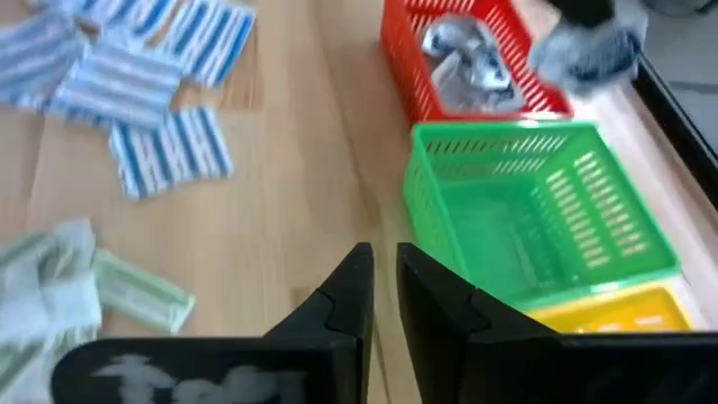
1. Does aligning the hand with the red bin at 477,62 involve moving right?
yes
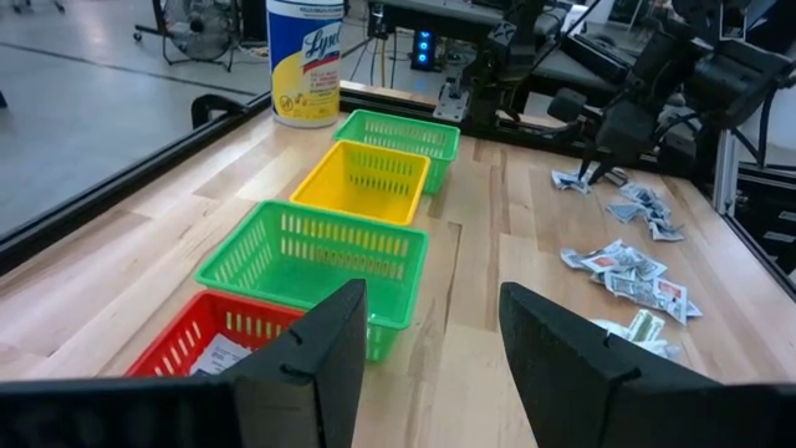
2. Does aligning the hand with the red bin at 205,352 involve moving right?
no
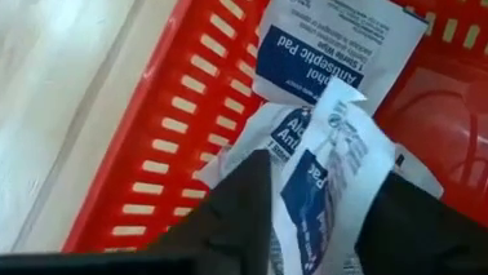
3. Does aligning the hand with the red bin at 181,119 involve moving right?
no
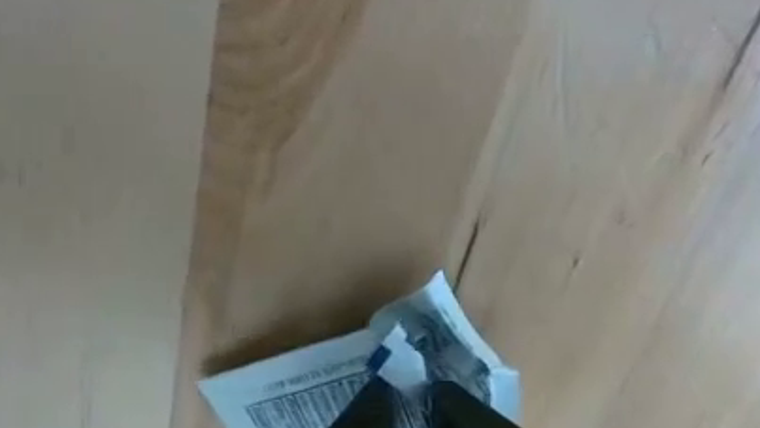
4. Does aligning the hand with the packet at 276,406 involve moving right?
no
